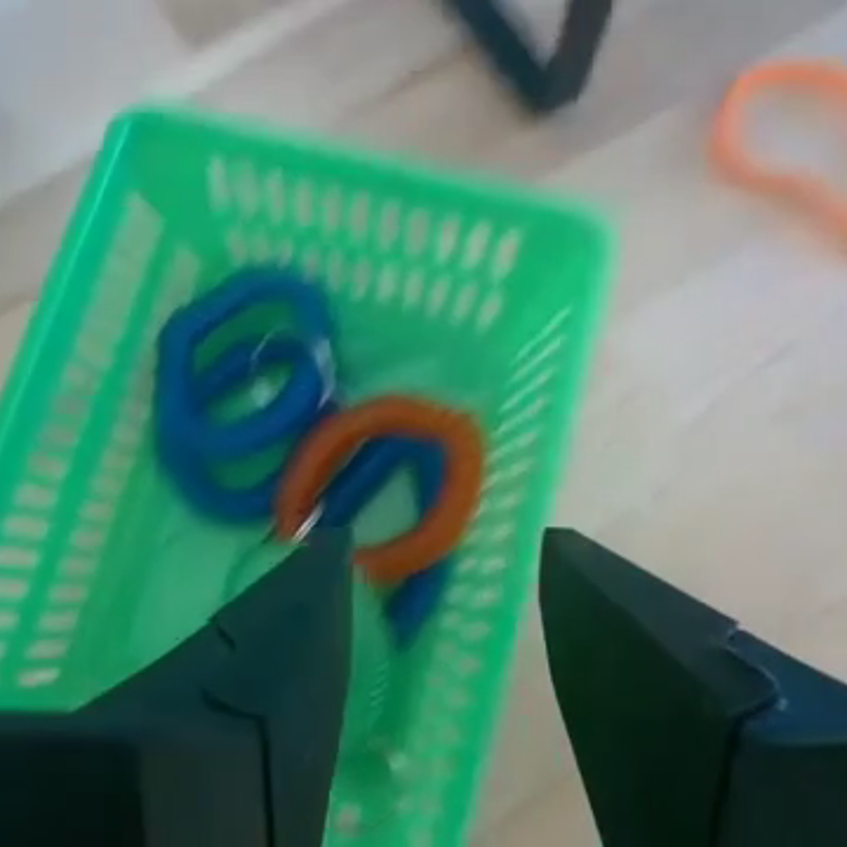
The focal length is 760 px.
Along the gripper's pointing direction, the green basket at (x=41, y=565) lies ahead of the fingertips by 5.8 centimeters.
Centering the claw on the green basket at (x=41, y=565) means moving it 8.7 centimeters to the left and 3.4 centimeters down.
